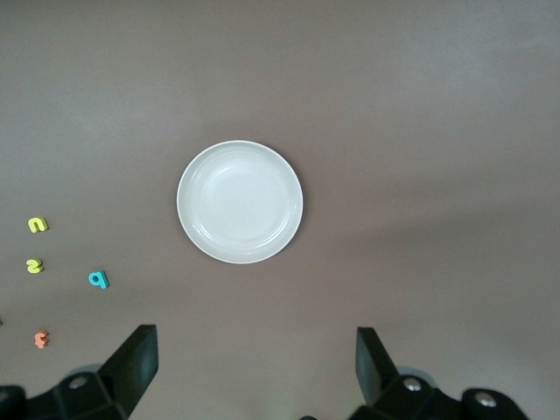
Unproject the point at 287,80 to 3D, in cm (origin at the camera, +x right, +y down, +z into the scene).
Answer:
(0.8, -20.1, 51.7)

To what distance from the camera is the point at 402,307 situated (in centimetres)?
60.1

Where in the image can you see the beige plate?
(241, 201)

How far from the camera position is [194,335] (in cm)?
61.4

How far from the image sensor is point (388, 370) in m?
0.114

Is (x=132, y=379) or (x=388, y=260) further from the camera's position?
(x=388, y=260)

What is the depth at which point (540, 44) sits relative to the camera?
1.661 ft

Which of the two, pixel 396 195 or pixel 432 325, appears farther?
pixel 432 325

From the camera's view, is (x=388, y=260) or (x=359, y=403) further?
(x=359, y=403)

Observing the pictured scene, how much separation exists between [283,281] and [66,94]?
457 mm

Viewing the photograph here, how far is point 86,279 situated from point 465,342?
0.691m

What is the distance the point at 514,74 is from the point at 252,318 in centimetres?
58.2

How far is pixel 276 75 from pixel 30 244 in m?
0.502

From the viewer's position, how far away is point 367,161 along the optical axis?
0.544m

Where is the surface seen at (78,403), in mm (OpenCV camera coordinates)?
(-59, 55, 96)

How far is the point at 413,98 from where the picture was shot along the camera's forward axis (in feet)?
1.716

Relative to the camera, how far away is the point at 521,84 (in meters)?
0.518

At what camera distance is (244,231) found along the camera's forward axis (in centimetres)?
56.5
